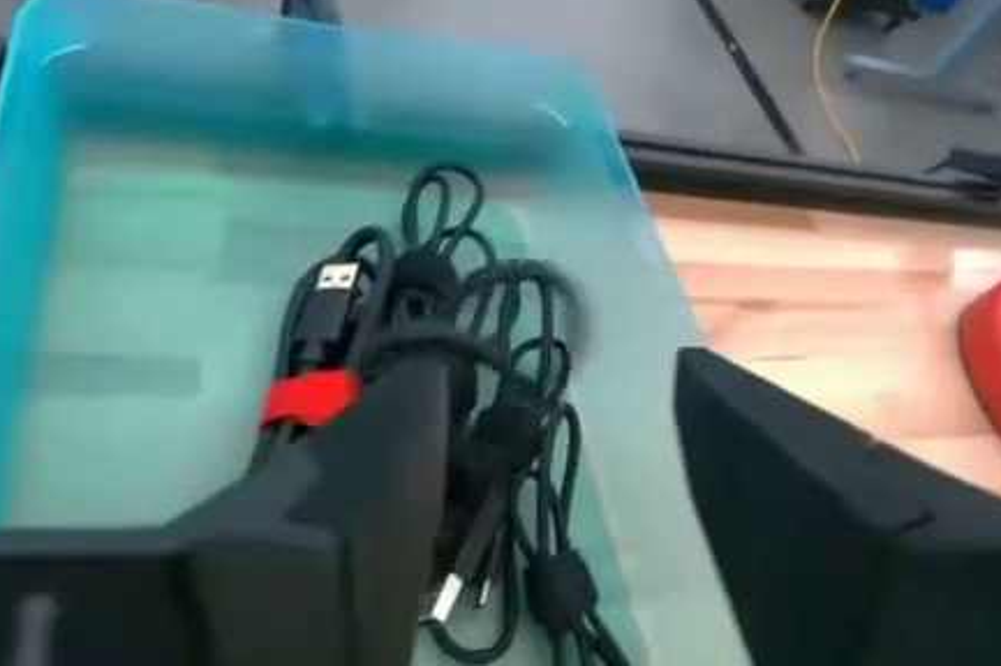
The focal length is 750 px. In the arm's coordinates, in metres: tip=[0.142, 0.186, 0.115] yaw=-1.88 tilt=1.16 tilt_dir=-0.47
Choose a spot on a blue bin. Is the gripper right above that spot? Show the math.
Blue bin: pixel (100, 135)
Going straight down, the gripper lands at: (375, 647)
Gap right in the image: about -0.119 m
Gap up in the image: about 0.152 m
Image right, in the arm's axes = (cos(yaw), sin(yaw)) = (cos(-1.88), sin(-1.88)) = (-0.304, -0.953)
Image up, in the arm's axes = (-sin(yaw), cos(yaw)) = (0.953, -0.304)
Move = gap right * image right + gap up * image up = -0.119 * (-0.304, -0.953) + 0.152 * (0.953, -0.304) = (0.181, 0.067) m
Target = tip + move = (0.142, 0.186) + (0.181, 0.067) = (0.323, 0.253) m
Distance to move = sqrt(0.181^2 + 0.067^2) = 0.193 m
Lined up (within 0.02 m)? 0.193 >= 0.02, so no
